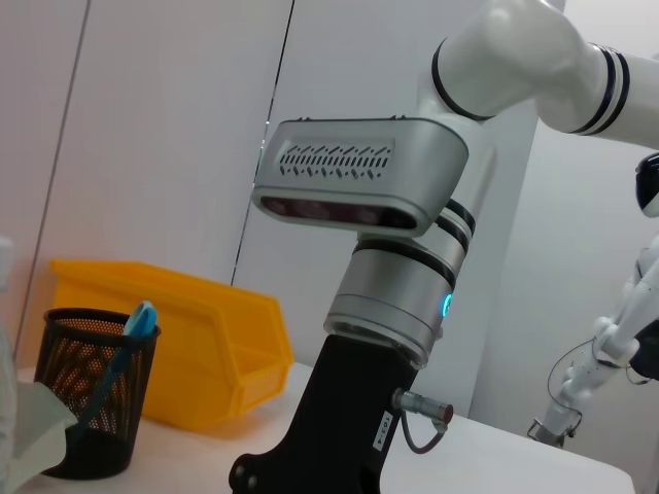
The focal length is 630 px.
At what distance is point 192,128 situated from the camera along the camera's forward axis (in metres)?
0.829

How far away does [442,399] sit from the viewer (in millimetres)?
903

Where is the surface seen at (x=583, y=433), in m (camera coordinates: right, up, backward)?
(0.946, -0.672, -2.303)

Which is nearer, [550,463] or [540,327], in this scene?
[550,463]

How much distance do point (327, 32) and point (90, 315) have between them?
0.649 meters

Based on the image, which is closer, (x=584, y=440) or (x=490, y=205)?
(x=490, y=205)

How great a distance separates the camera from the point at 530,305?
94.72 inches

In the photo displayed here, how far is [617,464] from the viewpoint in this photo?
2.261 metres

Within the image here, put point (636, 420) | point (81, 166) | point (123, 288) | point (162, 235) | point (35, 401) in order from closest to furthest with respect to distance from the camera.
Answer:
point (35, 401)
point (123, 288)
point (81, 166)
point (162, 235)
point (636, 420)

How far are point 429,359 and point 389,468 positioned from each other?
0.336 m

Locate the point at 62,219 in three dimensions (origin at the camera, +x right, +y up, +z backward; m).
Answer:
(-0.271, 0.031, -0.657)

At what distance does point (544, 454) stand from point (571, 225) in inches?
70.21

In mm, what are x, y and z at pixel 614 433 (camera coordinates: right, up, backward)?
(1043, -662, -2269)

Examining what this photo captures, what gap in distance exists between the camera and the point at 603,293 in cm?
232.9

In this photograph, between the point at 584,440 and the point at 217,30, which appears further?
the point at 584,440

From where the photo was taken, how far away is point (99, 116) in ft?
2.208

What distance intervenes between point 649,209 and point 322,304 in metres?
1.451

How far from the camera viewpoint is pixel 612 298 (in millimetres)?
2322

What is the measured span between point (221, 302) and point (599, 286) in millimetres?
1997

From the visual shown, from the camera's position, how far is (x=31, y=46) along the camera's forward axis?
1.889 feet

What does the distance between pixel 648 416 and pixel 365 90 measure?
1869 millimetres

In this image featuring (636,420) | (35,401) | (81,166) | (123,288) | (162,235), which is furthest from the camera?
(636,420)

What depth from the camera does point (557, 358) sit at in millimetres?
2382
